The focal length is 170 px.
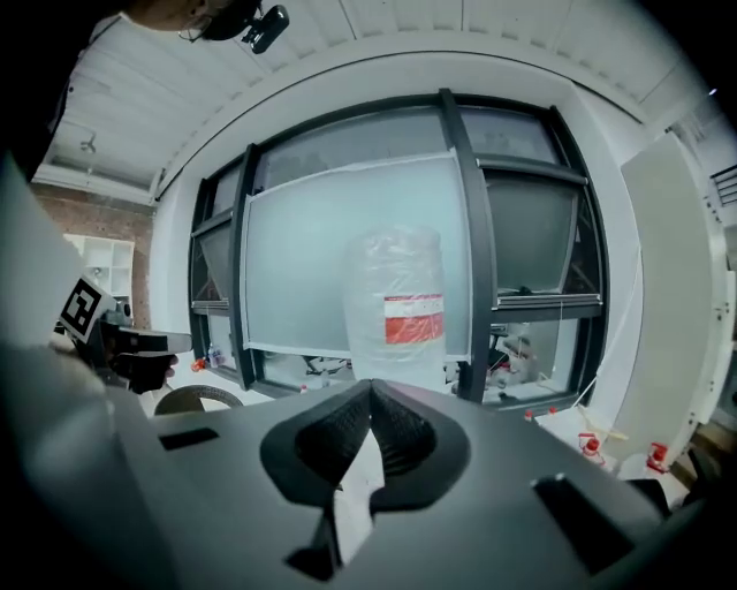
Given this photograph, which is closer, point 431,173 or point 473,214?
point 473,214

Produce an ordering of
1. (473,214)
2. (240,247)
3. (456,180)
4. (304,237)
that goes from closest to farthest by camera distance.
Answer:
(473,214)
(456,180)
(304,237)
(240,247)

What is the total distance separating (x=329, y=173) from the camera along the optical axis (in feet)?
3.406

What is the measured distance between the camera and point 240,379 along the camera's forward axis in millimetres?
1183

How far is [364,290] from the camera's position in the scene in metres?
0.371

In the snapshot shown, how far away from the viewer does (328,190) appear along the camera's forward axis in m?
1.043

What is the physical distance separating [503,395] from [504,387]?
9.0 centimetres

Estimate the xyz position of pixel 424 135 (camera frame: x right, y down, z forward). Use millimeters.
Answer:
(346, -1060, 900)

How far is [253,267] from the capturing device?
1216 mm

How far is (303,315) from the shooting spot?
3.650 ft

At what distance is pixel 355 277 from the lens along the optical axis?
388 millimetres

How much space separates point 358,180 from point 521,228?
1.030 m

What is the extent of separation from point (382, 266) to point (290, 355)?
1310 mm

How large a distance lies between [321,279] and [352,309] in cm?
72.1

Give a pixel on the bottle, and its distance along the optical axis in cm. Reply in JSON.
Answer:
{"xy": [396, 305], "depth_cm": 34.8}

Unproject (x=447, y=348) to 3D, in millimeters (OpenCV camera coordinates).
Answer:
(419, 306, 909)

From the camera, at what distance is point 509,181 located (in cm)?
77.0

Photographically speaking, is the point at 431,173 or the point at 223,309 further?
the point at 223,309
